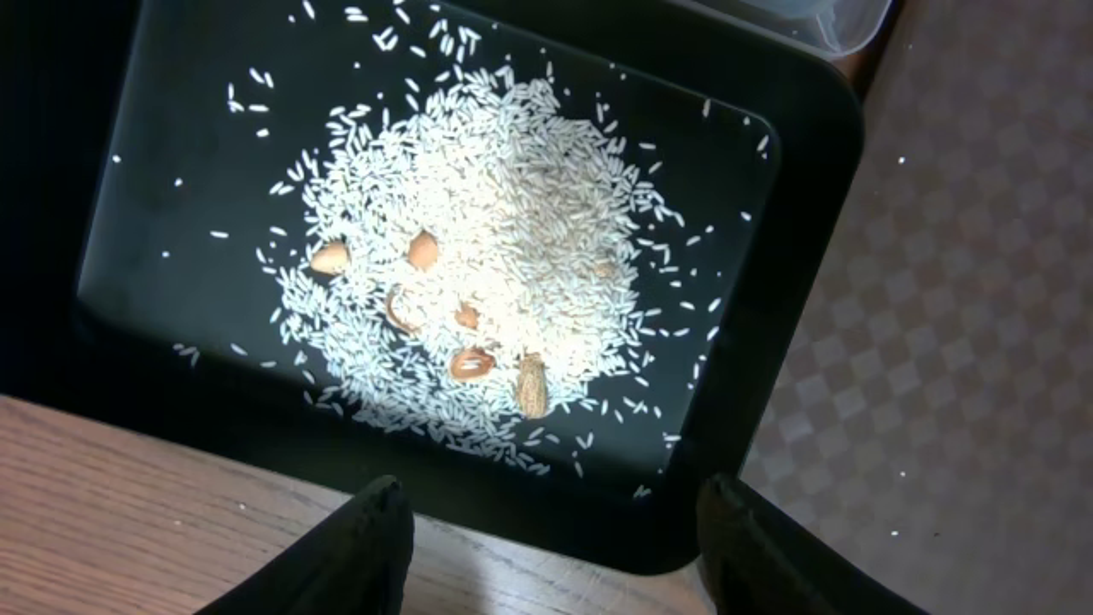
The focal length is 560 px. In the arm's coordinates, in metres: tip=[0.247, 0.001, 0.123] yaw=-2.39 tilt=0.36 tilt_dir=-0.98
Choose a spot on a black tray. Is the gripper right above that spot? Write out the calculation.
Black tray: pixel (89, 368)
Going straight down, the gripper lands at: (529, 360)
Error right in the image: about -0.168 m
Error up in the image: about -0.002 m
Image right, in the arm's axes = (cos(yaw), sin(yaw)) = (cos(-2.39), sin(-2.39)) = (-0.731, -0.683)
Image up, in the arm's axes = (-sin(yaw), cos(yaw)) = (0.683, -0.731)
Move = error right * image right + error up * image up = -0.168 * (-0.731, -0.683) + (-0.002) * (0.683, -0.731) = (0.121, 0.116) m
Target = tip + move = (0.247, 0.001) + (0.121, 0.116) = (0.368, 0.117) m
Length of the move = sqrt(0.121^2 + 0.116^2) = 0.168 m
Lined up (within 0.02 m)? 0.168 >= 0.02, so no
